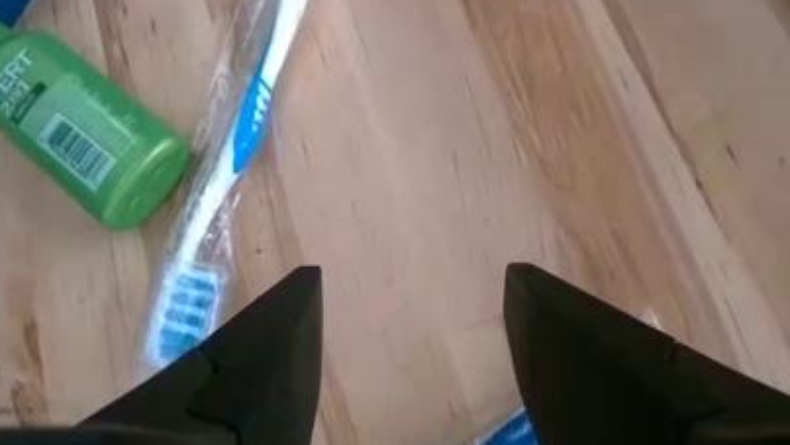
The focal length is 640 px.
Which direction, right or left, would you tug the toothbrush near <247, 124> to get it farther from the middle of the image?
Left.
Were the wrist camera rolled upside down about its lens axis, would the toothbrush near <247, 124> show up to the right or left of the bottle near <67, 120>?
Left.
